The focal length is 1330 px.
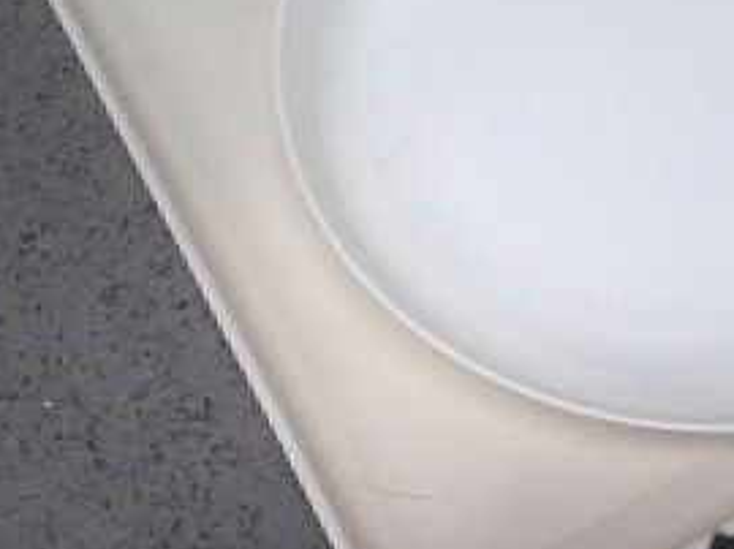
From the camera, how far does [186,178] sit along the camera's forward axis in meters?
0.311

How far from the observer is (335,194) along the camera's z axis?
0.296m

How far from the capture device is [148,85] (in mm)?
325

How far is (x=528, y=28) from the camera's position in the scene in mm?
317

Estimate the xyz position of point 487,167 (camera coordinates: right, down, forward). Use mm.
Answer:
(27, -24, 302)

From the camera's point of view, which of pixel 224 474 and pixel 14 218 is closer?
pixel 224 474

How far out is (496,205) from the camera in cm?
29.7

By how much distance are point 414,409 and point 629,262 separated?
0.186ft

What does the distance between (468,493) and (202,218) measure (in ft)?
0.290

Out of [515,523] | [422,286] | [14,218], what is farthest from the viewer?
[14,218]

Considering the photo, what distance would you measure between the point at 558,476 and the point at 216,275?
0.086 metres

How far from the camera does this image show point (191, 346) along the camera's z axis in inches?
11.58

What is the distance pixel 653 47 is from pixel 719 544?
202 millimetres

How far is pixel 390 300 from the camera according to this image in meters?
0.270

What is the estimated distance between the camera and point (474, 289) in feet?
0.945

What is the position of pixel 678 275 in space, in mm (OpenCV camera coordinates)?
(67, 0, 283)

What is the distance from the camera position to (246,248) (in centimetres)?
30.2

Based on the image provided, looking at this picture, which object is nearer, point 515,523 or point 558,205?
point 515,523

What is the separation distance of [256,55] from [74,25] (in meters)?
0.042

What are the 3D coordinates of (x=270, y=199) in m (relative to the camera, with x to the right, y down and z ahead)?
(-0.022, -0.017, 0.307)

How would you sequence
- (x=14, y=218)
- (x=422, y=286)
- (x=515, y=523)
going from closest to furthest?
(x=515, y=523)
(x=422, y=286)
(x=14, y=218)
